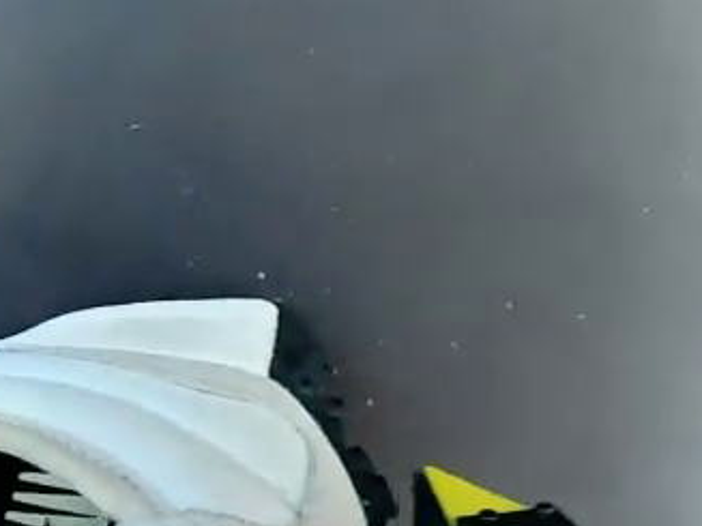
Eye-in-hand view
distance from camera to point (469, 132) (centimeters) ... 15
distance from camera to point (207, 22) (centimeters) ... 14
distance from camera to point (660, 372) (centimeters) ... 17
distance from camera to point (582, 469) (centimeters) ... 16
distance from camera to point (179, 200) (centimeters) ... 13
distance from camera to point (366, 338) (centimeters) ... 14
